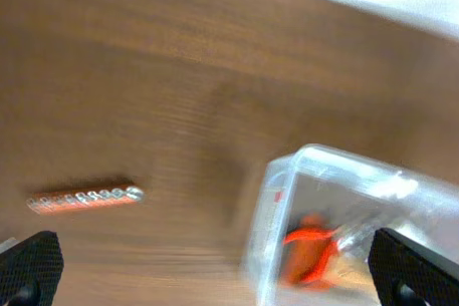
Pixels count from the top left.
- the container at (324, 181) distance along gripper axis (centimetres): 31.4
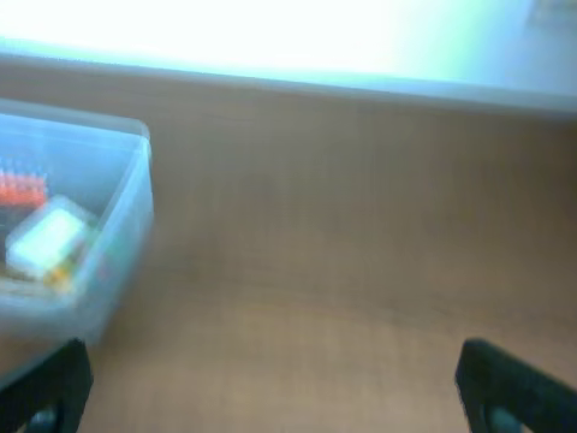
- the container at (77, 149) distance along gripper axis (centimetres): 31.4
